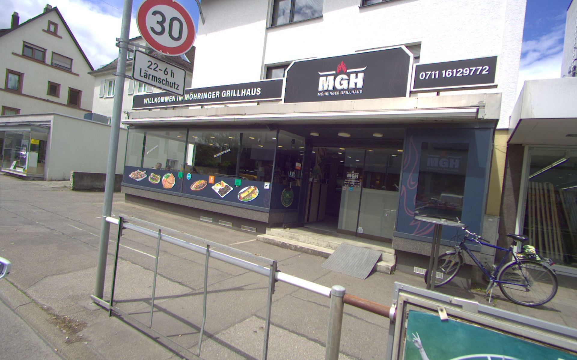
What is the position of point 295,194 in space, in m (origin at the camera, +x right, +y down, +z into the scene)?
(0.15, 0.16, 7.84)

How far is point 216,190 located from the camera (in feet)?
26.5

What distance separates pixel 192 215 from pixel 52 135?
10.2 metres

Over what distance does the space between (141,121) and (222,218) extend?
421 cm

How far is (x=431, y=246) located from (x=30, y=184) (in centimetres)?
1578

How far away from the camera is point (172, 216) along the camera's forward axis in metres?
8.96

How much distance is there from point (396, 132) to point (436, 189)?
1336 millimetres

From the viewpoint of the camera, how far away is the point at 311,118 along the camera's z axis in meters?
6.17

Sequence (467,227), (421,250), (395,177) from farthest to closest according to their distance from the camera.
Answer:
1. (395,177)
2. (421,250)
3. (467,227)

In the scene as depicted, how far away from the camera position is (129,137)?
16.8 m

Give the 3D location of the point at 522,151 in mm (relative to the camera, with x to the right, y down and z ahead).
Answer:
(5533, -847, 7055)

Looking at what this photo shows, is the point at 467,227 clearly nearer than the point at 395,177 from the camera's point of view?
Yes

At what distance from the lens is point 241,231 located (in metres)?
7.68

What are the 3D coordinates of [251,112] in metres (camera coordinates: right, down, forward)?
(-0.96, -1.83, 7.48)

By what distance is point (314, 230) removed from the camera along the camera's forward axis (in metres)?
7.67

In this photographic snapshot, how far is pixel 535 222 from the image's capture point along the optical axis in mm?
7401

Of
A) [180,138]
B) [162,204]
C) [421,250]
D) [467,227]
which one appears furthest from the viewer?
[180,138]

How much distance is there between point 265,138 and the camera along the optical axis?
9.17 meters

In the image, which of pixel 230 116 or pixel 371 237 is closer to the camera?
pixel 371 237

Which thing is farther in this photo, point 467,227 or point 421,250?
point 421,250

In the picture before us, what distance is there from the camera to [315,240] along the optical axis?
21.3ft

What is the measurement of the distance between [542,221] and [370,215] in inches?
172

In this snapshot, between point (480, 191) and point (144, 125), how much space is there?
976 cm
